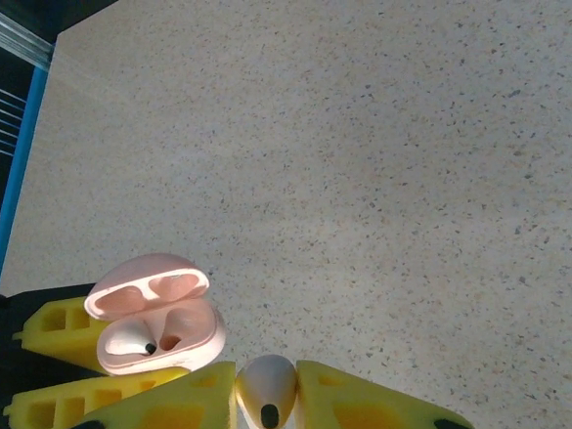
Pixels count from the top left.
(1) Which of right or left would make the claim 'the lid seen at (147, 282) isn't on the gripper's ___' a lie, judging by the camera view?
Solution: left
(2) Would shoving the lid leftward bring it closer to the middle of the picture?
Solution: no
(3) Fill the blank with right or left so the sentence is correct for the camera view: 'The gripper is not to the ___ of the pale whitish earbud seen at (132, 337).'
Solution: left
